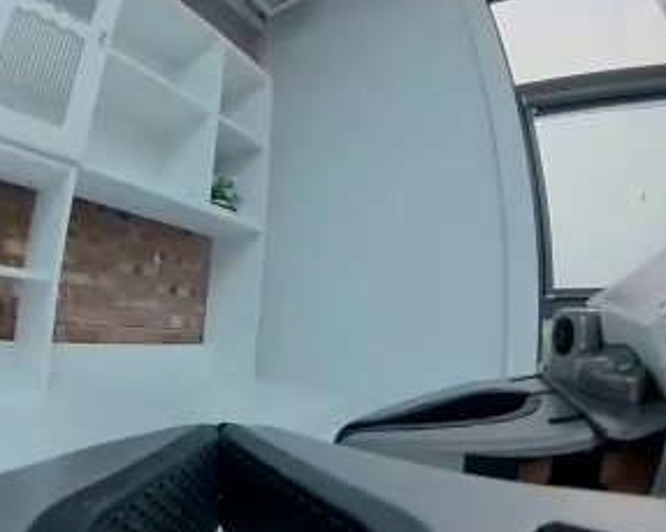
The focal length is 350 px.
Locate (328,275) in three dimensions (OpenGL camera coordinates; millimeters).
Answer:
(-18, -40, -1549)

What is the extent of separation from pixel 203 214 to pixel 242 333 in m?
0.509

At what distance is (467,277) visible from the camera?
1.351m

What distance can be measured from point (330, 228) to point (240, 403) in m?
0.854

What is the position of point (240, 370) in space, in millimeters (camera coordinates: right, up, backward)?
(-333, -399, -1274)

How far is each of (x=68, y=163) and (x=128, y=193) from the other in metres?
0.231

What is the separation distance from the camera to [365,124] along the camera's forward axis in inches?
62.96

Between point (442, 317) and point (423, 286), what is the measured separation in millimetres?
131

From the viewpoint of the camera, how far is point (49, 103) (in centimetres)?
52.3

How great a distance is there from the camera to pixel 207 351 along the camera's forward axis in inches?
51.77

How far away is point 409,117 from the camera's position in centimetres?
153.2

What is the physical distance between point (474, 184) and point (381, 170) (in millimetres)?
381

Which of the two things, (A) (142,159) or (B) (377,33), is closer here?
(A) (142,159)

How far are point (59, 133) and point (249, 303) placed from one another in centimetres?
90.5

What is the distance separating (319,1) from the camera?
5.923ft

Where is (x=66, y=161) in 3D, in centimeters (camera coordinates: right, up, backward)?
(-55.6, 23.0, -58.9)

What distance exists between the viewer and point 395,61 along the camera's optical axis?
159.7cm

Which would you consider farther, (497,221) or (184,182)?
(497,221)

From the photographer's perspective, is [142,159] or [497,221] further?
[497,221]

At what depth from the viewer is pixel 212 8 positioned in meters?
1.388

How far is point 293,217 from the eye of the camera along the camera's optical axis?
1.654 metres
